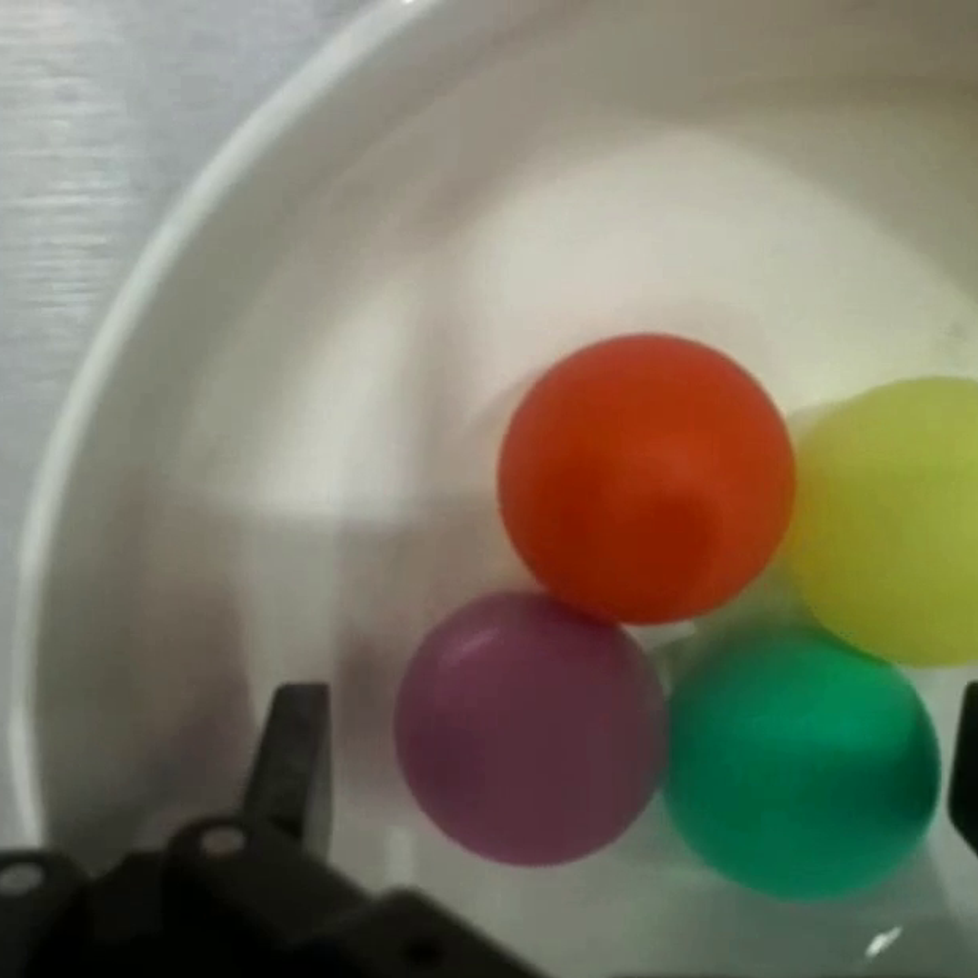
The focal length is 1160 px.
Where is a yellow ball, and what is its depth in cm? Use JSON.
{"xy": [939, 523], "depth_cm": 14.9}
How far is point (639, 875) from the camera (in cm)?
19.9
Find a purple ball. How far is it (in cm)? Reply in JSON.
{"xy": [528, 728], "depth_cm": 16.3}
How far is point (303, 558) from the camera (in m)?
0.169
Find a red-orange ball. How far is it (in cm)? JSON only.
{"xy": [649, 477], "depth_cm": 14.5}
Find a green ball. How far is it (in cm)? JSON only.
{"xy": [804, 763], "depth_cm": 15.9}
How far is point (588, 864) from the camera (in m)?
0.199
